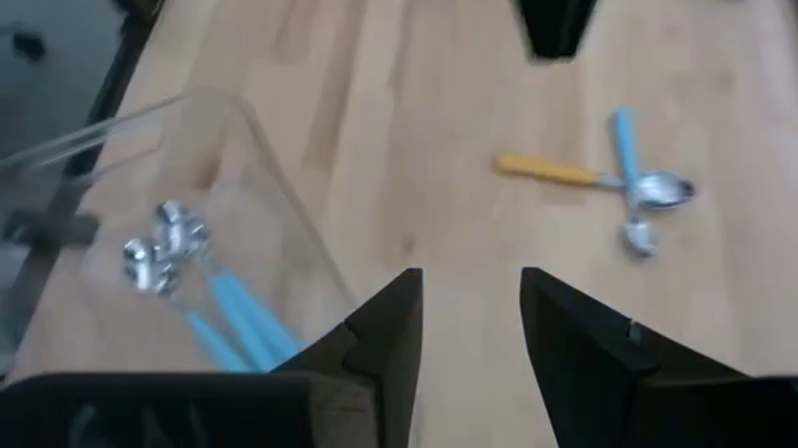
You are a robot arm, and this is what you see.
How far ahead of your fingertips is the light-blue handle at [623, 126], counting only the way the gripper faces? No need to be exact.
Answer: 0.35 metres
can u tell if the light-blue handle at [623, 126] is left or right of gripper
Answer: right
